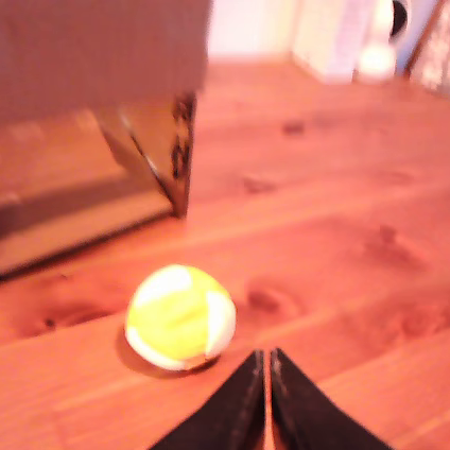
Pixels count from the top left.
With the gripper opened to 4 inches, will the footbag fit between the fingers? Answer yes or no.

yes

